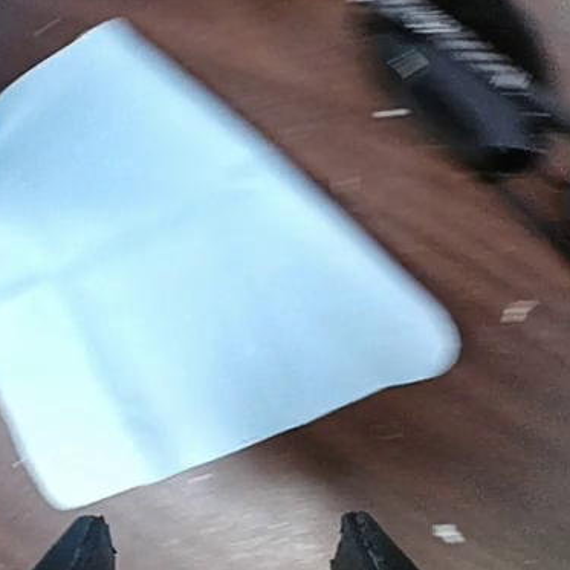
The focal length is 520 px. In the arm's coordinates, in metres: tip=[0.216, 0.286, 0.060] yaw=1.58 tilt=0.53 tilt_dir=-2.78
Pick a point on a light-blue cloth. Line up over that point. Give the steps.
Light-blue cloth: pixel (170, 303)
Spot straight below the gripper: (256, 467)
Offset right in the image ≈ -0.024 m
Offset up in the image ≈ 0.048 m
Image right, in the arm's axes = (cos(yaw), sin(yaw)) = (cos(1.58), sin(1.58)) = (-0.009, 1.000)
Image up, in the arm's axes = (-sin(yaw), cos(yaw)) = (-1.000, -0.009)
Move = offset right × image right + offset up × image up = -0.024 × (-0.009, 1.000) + 0.048 × (-1.000, -0.009) = (-0.048, -0.024) m
Goal = tip + move = (0.216, 0.286) + (-0.048, -0.024) = (0.168, 0.262) m
Distance to move = √((-0.048)² + (-0.024)²) = 0.054 m
Lined up before moving (within 0.02 m)? 0.054 ≥ 0.02, so no
